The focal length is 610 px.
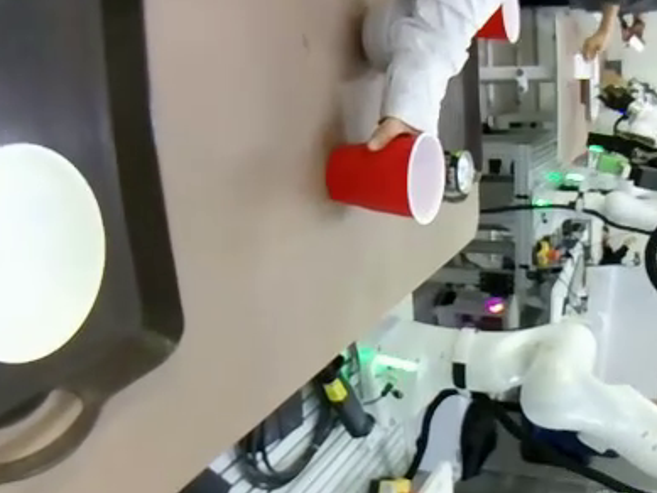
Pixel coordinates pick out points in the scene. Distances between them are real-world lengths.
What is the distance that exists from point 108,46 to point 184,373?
12.08 inches

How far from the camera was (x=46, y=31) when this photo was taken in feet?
1.22

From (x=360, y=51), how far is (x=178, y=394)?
518 mm

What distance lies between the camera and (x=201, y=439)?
22.94 inches

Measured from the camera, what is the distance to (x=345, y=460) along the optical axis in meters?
1.16

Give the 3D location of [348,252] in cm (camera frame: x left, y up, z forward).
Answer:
(-2.8, -0.8, 85.6)

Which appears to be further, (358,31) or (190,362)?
(358,31)

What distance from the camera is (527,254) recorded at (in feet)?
9.23

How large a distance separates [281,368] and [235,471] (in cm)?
25.4

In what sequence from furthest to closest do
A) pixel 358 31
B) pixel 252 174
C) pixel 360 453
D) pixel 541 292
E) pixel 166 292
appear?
1. pixel 541 292
2. pixel 360 453
3. pixel 358 31
4. pixel 252 174
5. pixel 166 292

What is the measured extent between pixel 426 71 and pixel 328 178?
17.7 cm

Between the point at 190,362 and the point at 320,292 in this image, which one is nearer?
the point at 190,362

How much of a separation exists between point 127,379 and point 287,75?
398 mm

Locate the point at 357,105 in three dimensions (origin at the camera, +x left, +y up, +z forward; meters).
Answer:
(-0.037, 0.193, 0.823)

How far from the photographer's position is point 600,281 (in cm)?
302.3

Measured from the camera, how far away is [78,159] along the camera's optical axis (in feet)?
1.36

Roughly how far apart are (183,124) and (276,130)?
0.16 meters

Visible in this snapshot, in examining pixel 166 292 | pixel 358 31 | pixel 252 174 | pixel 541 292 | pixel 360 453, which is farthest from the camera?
pixel 541 292

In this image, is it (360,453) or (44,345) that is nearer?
(44,345)

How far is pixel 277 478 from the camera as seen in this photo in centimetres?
91.1

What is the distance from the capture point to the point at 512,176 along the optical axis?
2.91 meters

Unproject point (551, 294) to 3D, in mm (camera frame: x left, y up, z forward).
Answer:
(-1050, -220, 2754)

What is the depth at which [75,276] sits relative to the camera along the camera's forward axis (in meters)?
0.35
